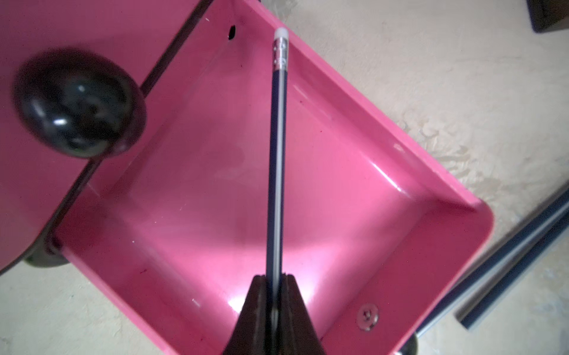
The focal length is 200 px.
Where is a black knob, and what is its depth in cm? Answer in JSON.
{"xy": [78, 99], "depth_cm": 5.5}
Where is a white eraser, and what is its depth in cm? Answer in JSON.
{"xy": [281, 32], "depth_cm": 8.8}
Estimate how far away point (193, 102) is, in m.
0.14
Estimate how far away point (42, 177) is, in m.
0.08
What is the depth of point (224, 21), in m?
0.13
